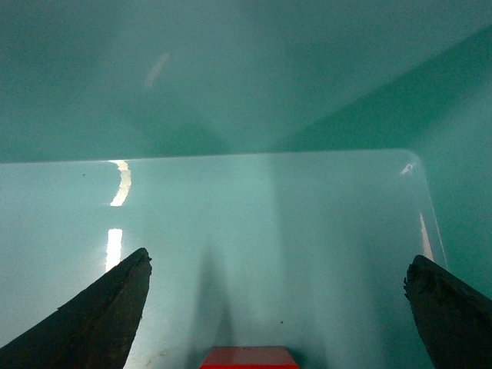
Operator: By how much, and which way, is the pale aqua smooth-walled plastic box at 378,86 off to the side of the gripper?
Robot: Just about 3.9 cm to the right.
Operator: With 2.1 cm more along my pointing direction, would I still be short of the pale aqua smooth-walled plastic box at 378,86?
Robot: yes
